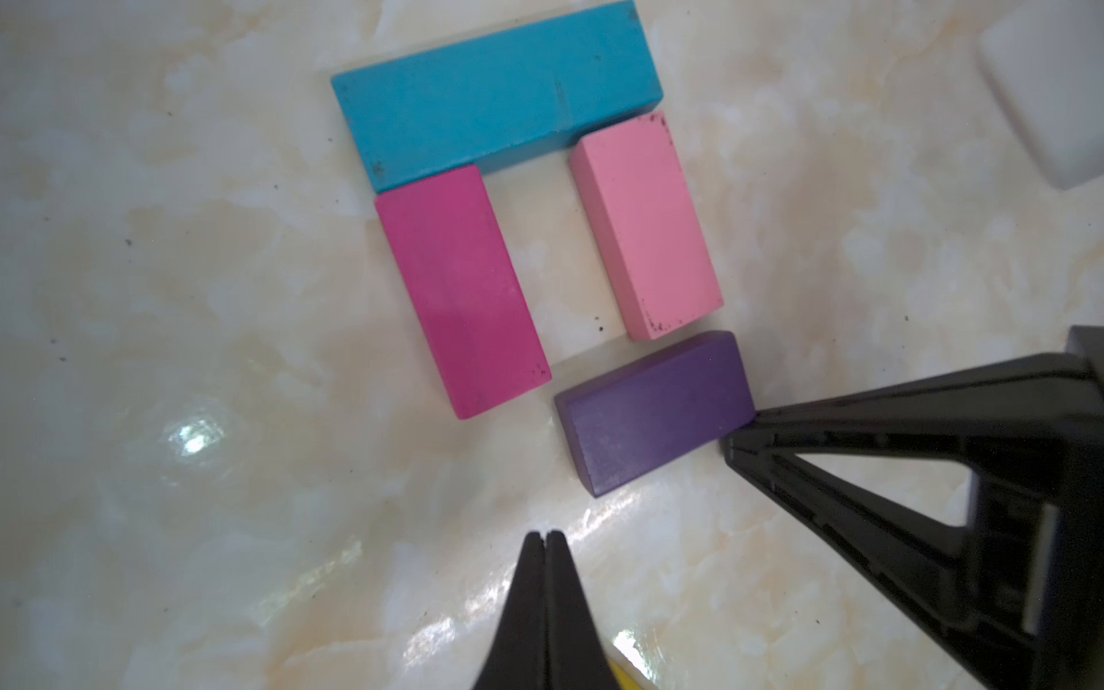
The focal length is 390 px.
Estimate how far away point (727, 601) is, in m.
0.143
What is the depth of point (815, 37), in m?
0.149
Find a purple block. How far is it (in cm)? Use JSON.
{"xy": [655, 412], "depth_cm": 11.9}
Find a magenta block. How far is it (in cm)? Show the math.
Position in the image: (464, 291)
Edges: (415, 309), (515, 273)
Apparent span = √((515 - 415)² + (309 - 273)²) = 106 px
Physical span ≈ 2.8 cm
Depth = focal length × physical span / apparent span = 390 × 2.8 / 106 = 10.3 cm
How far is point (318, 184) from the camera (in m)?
0.109
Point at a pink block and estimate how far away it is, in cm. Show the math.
Position in the image: (646, 223)
Edges: (596, 244), (695, 211)
Apparent span = √((695 - 596)² + (244 - 211)²) = 104 px
Physical span ≈ 3.2 cm
Depth = focal length × physical span / apparent span = 390 × 3.2 / 104 = 12.0 cm
